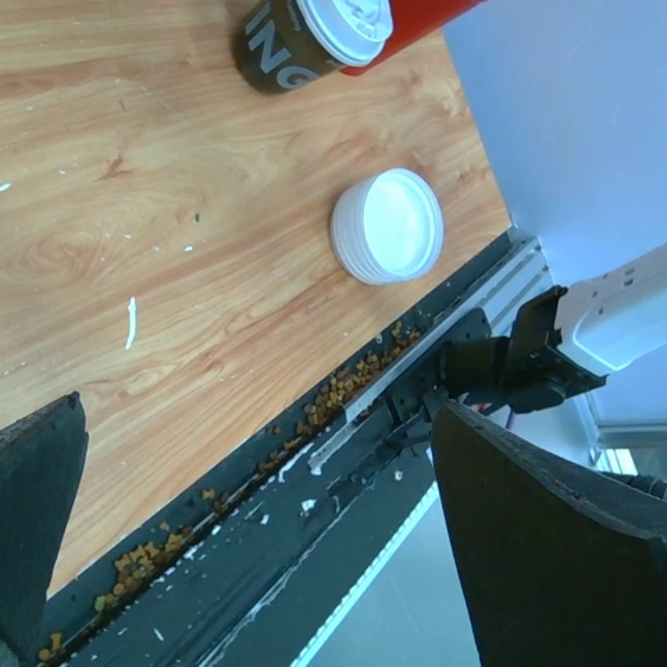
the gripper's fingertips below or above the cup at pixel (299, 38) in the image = below
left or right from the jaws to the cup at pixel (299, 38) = right
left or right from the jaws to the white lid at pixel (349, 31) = right
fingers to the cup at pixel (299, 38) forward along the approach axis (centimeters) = 34.1
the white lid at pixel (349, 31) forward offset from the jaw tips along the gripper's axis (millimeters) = 331
